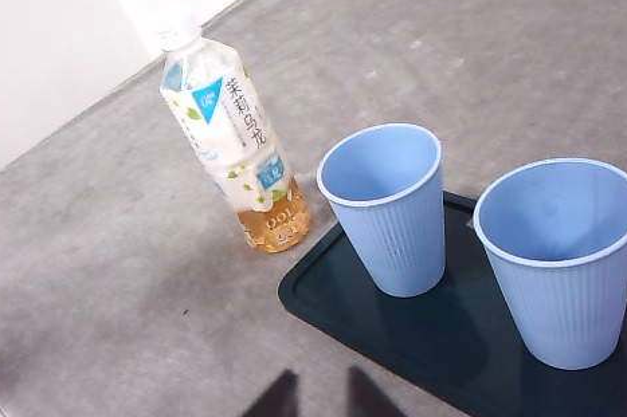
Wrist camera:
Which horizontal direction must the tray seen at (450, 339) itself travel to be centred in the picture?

left

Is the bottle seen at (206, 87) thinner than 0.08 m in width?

Yes

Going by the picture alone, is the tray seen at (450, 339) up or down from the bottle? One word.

down

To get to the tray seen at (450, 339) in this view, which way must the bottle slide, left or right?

right

